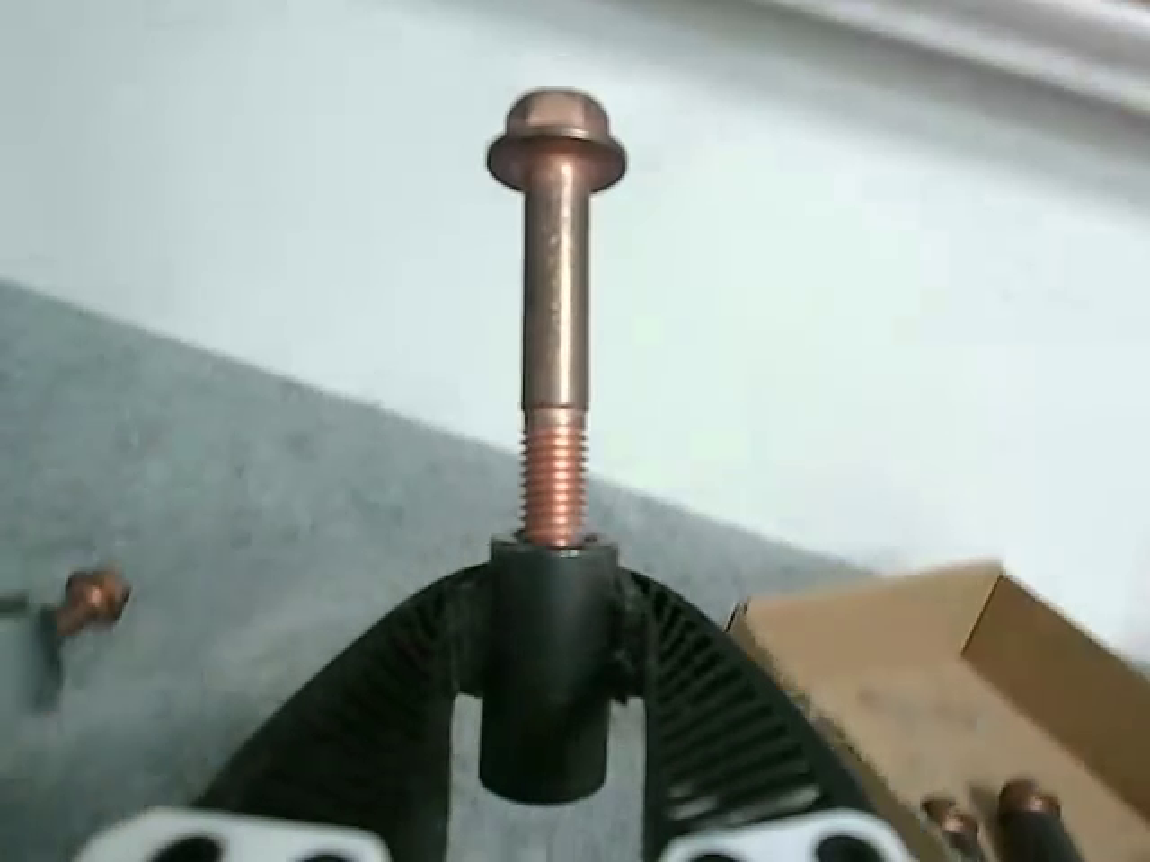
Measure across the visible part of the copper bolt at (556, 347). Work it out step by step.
Real size ≈ 6.3 cm
Endpoints: (556, 90), (556, 546)
Size in pixels = 546 - 90 = 456 px
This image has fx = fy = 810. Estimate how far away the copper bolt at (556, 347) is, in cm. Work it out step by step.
Distance = focal length × real size / size in pixels = 810 × 6.3 / 456 = 11.2 cm
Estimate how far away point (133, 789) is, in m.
0.217
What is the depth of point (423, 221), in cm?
40.8
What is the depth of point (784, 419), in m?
0.407
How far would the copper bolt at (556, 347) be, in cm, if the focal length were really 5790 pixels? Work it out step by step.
Distance = focal length × real size / size in pixels = 5790 × 6.3 / 456 = 80.0 cm
